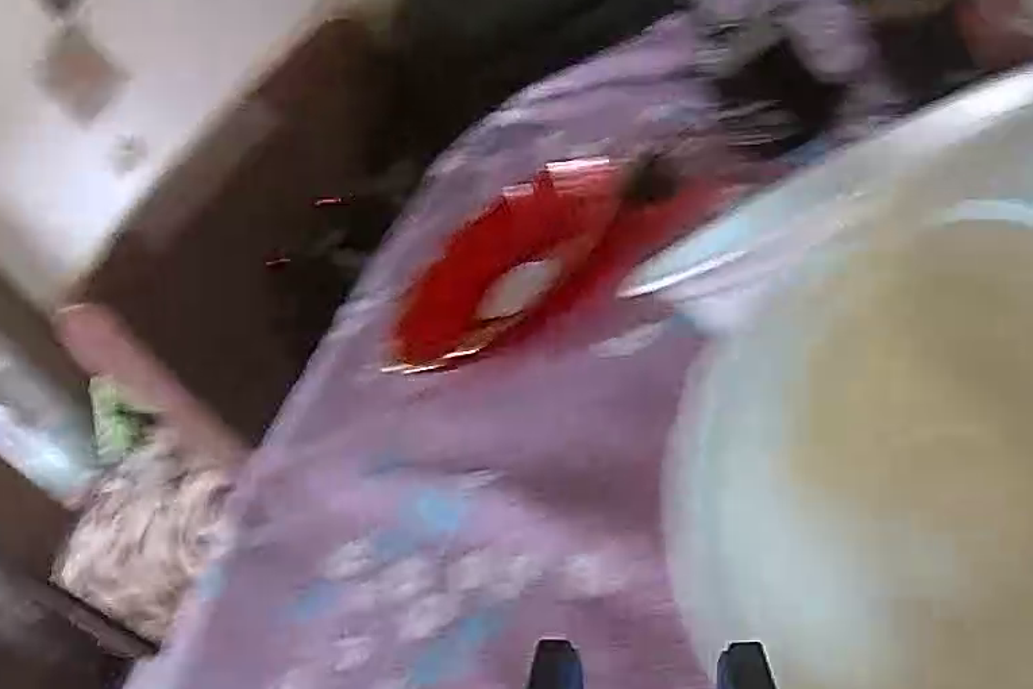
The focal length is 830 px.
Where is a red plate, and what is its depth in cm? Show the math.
Location: (513, 262)
Edge pixels: (392, 361), (623, 170)
Size in pixels = √((623 − 392)² + (361 − 170)²) = 300 px
Physical size ≈ 16.6 cm
Depth = focal length × physical size ÷ size in pixels = 830 × 16.6 ÷ 300 = 45.9 cm
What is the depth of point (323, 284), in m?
1.408
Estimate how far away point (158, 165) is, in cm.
219.6
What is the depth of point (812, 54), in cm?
36.7
